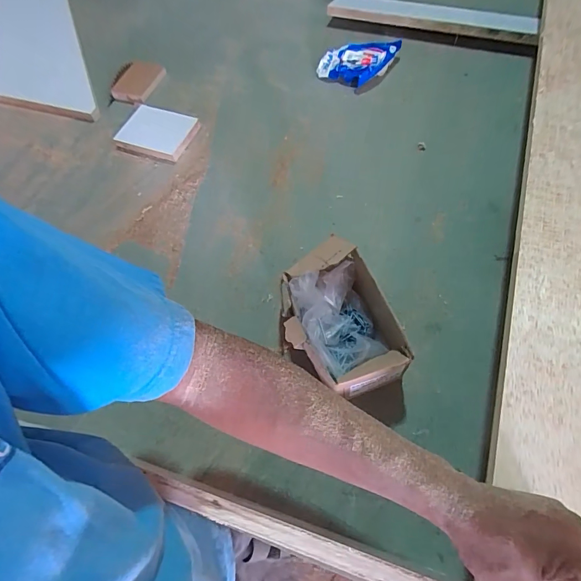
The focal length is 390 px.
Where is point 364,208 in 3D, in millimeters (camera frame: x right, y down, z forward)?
(125, -135, 648)

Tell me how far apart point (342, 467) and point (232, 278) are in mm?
366

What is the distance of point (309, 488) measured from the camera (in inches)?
18.01

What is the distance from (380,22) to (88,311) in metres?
0.99

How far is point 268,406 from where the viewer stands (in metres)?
0.31

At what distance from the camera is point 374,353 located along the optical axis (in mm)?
473

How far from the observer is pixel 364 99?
831mm

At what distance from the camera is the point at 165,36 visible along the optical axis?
1.18m

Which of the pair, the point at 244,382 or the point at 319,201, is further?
the point at 319,201

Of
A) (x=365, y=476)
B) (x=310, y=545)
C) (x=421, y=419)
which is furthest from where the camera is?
(x=421, y=419)

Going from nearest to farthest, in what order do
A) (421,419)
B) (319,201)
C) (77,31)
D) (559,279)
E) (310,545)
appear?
(310,545) → (559,279) → (421,419) → (319,201) → (77,31)

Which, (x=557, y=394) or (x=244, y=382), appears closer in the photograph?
(x=244, y=382)

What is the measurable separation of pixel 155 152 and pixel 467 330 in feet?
2.09

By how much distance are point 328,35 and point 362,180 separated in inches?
22.47

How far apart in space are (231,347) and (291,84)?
2.454 ft

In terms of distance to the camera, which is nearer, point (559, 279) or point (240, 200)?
point (559, 279)

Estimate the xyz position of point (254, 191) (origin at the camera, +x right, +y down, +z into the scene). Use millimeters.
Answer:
(-64, -178, 717)

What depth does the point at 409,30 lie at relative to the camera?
2.892 ft

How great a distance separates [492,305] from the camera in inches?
20.45

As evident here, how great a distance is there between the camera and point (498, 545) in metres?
0.26

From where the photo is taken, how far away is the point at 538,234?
0.45 metres

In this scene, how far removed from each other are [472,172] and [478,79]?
33.1 cm

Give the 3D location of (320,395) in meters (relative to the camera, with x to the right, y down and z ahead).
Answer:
(0.025, 0.087, 0.319)
